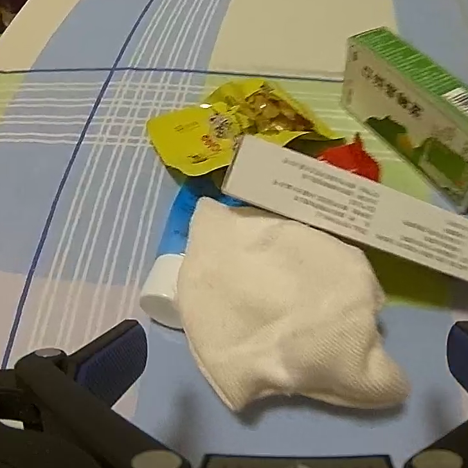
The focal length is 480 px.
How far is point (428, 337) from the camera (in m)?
0.221
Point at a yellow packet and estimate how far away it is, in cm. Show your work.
Pixel: (195, 137)
Opposite edges: (153, 145), (303, 104)
Size in pixels = sqrt((303 - 153)**2 + (145 - 104)**2) = 156 px
Physical size ~ 9.8 cm
Depth = focal length * physical size / size in pixels = 480 * 9.8 / 156 = 30.2 cm
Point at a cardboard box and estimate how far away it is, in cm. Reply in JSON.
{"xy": [298, 187], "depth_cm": 19.7}
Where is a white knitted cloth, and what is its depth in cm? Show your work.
Pixel: (280, 303)
Opposite edges: (290, 220), (294, 394)
Size in pixels = sqrt((294 - 290)**2 + (394 - 220)**2) = 174 px
Physical size ~ 6.9 cm
Depth = focal length * physical size / size in pixels = 480 * 6.9 / 174 = 19.0 cm
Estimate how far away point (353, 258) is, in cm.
17.5
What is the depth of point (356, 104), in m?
0.304
